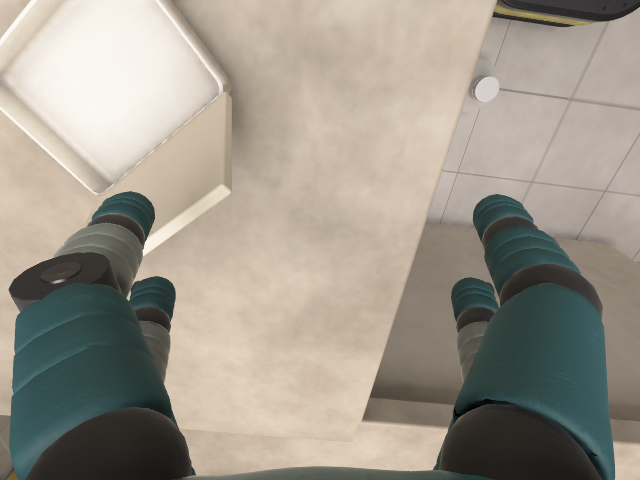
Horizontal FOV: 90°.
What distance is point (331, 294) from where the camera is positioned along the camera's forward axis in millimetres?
386

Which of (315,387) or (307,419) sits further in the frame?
(307,419)

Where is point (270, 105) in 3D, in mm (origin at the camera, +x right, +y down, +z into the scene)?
(-43, -117, 281)

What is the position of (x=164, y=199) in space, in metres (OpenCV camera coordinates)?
(-0.095, -0.025, 0.197)

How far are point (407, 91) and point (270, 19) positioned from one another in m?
0.124

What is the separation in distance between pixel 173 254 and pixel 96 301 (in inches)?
12.68

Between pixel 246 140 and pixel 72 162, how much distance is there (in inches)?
6.10

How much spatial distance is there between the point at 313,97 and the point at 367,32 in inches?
2.51

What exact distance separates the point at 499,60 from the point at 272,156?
3.621 feet

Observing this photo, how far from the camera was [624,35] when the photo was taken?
3.332ft

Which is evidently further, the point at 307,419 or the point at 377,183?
the point at 307,419

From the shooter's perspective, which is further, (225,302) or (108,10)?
(225,302)

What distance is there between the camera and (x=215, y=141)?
0.656ft

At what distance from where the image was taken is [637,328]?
0.898 m

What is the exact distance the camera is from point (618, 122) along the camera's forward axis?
114.5 centimetres

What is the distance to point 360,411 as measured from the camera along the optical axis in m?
0.502

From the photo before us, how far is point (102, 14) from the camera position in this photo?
0.247 meters

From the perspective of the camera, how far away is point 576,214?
4.349 feet

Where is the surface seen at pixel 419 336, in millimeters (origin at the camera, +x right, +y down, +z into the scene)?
(237, 230, 767)

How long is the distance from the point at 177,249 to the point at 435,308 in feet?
2.335

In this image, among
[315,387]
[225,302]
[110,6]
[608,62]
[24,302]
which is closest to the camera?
[24,302]

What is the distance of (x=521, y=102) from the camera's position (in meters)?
1.116

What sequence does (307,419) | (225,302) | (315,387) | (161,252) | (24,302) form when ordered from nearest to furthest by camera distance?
(24,302), (161,252), (225,302), (315,387), (307,419)
